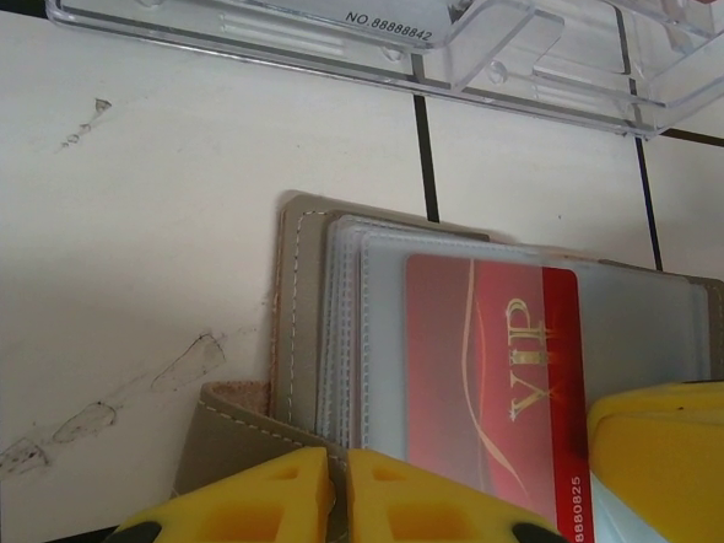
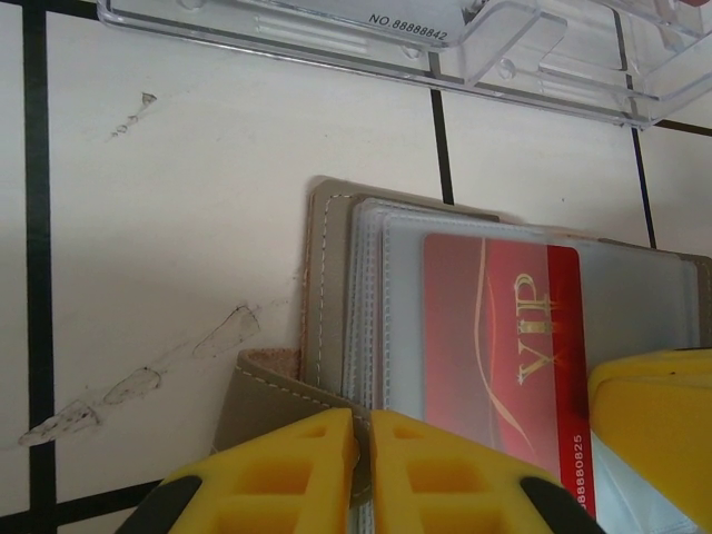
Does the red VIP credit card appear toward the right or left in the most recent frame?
right
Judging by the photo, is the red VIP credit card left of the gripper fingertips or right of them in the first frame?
right
